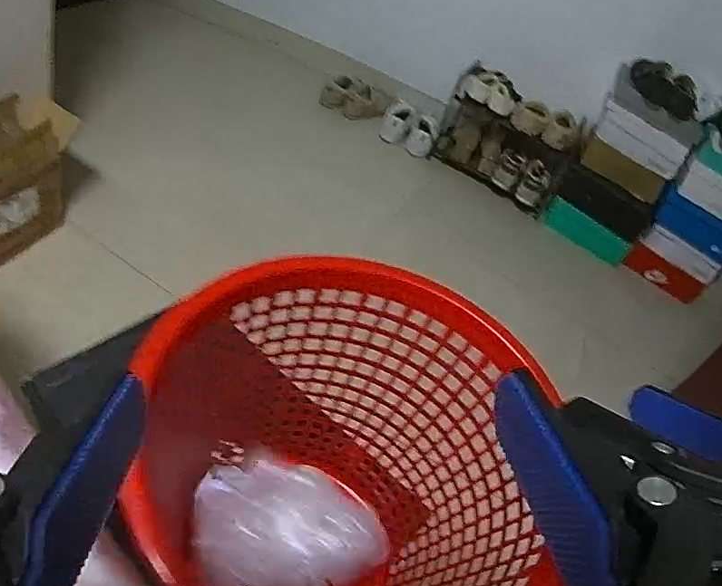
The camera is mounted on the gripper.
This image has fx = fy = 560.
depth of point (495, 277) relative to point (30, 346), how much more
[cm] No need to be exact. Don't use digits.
Fifty-two centimetres.
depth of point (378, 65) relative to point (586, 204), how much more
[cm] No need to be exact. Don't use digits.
Thirty-one centimetres.
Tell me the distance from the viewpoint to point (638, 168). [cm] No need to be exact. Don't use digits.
One hundred forty-six centimetres.
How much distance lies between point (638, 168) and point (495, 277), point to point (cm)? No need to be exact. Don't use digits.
Fifty-seven centimetres.
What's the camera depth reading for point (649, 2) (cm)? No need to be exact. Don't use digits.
One hundred thirty-four centimetres.
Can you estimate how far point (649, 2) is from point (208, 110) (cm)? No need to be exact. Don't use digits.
One hundred thirty-eight centimetres.
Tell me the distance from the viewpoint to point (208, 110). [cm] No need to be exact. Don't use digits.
One hundred fifty-four centimetres.
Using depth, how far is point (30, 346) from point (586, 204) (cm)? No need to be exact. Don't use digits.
One hundred forty-seven centimetres.
